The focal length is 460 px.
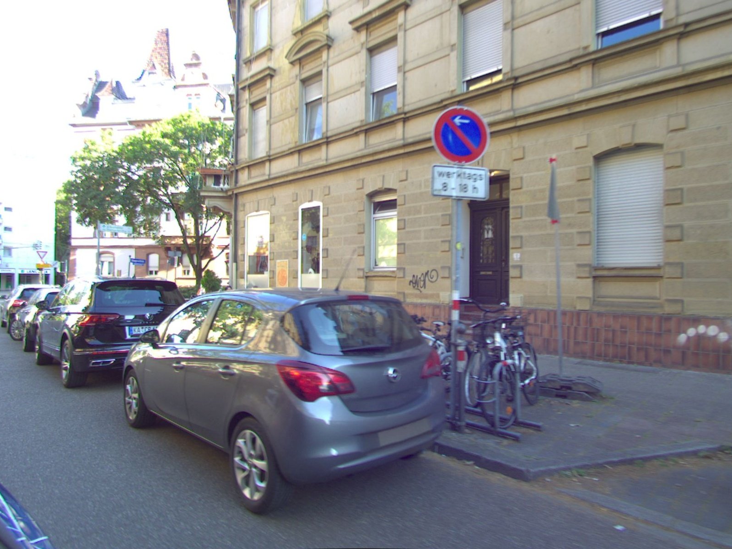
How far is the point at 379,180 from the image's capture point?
1179cm

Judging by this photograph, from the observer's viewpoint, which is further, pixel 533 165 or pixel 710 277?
pixel 533 165

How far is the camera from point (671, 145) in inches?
297

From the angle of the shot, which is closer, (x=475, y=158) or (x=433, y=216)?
(x=475, y=158)

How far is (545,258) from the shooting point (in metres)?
8.90

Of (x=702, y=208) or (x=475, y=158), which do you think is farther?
(x=702, y=208)

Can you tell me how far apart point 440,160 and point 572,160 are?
5102 millimetres

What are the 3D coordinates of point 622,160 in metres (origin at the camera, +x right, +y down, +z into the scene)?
(4.58, -1.97, 8.16)

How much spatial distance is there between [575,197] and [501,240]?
2.34 meters

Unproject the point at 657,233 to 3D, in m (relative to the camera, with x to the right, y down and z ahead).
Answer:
(4.94, -0.68, 7.77)

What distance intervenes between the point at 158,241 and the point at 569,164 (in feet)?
142

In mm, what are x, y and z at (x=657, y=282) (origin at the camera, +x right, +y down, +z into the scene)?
(4885, 137, 7689)

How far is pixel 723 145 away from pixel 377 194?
7.28 metres

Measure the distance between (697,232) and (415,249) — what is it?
552 cm

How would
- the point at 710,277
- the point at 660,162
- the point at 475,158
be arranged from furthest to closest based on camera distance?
1. the point at 660,162
2. the point at 710,277
3. the point at 475,158

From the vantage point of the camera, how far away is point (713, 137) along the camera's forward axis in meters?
7.10

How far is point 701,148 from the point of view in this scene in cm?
725

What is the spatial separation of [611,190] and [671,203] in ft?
3.41

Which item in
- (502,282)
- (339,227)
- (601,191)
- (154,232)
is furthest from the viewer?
(154,232)

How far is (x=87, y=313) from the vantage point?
637cm

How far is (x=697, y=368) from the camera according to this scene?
7070 mm

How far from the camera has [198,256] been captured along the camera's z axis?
116 ft

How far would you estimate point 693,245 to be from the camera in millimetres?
7284
